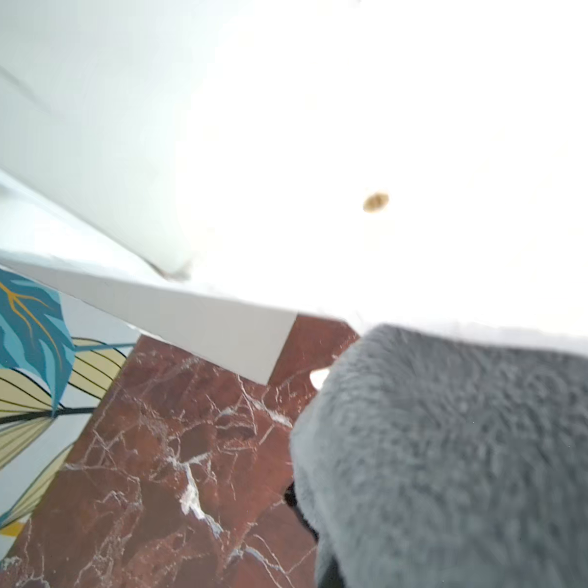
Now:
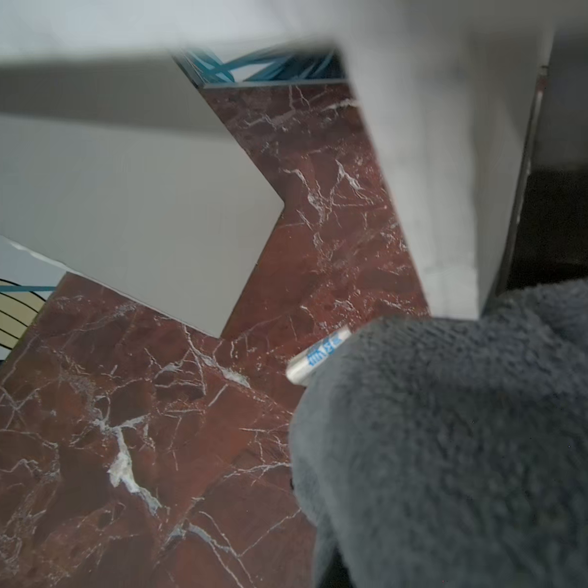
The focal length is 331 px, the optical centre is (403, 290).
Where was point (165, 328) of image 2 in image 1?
[222, 377]
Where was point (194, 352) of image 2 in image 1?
[246, 397]
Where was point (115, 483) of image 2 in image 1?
[186, 511]
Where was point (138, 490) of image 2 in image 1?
[204, 517]
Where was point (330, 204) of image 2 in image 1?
hidden
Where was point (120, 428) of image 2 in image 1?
[188, 464]
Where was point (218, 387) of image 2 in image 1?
[267, 428]
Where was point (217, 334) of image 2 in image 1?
[264, 382]
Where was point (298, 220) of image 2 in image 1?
hidden
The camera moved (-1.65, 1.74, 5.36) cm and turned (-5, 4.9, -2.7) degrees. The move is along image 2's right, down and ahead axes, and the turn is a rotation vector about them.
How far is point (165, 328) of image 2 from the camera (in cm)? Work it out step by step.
In image 1: (222, 377)
Lens distortion: small
Corrected for the turn = (222, 377) rotated by (5, -4.9, 2.7) degrees = (184, 341)
Disparity in x = 184 - 165 = 19 px
Pixels from centre = 184 - 403 = -219 px
Depth = (focal length · move right - pixels from centre · move ahead) / disparity = (331 · (-1.65) - (-219) · 5.36) / 19 = (-546.15 - (-1173.84)) / 19 = 627.69 / 19 = 33.0 cm
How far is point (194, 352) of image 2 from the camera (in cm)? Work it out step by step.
In image 1: (246, 397)
Lens distortion: small, but non-square pixels can throw off triangulation
Depth ≈ 31.1 cm
